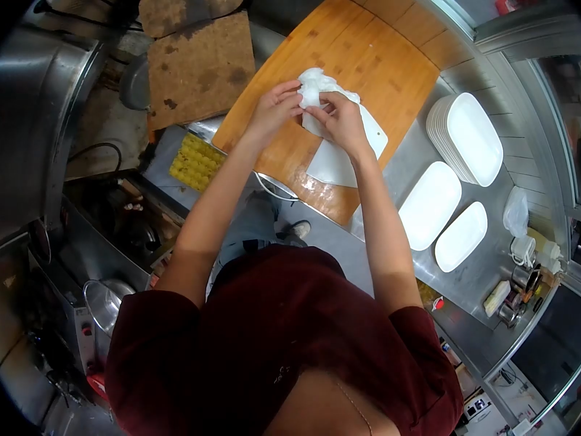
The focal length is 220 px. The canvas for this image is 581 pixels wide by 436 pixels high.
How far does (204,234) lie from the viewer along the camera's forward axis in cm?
31.3

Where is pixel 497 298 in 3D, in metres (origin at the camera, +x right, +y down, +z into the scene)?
(0.883, 0.351, 0.596)

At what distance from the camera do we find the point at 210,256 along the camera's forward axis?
1.110 ft

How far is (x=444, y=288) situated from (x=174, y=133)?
5.050 ft

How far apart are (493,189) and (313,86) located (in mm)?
666

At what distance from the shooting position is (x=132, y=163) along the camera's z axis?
1033 millimetres

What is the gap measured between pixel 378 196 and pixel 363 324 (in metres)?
0.191

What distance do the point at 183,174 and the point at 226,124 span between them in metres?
0.963

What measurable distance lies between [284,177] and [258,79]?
8.52 inches

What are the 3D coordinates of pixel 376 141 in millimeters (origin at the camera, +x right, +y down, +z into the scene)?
(183, -165, 434)

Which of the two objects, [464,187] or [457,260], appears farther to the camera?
[457,260]

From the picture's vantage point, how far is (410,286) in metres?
0.282

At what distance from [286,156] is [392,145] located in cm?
23.8

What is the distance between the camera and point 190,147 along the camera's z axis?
118.5 cm

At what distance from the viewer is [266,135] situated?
12.80 inches

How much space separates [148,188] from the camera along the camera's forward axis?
1.221m

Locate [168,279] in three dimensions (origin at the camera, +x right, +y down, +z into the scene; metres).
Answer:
(-0.156, 0.078, 0.245)

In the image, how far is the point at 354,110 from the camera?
1.011 feet

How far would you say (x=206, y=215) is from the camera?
0.312 m
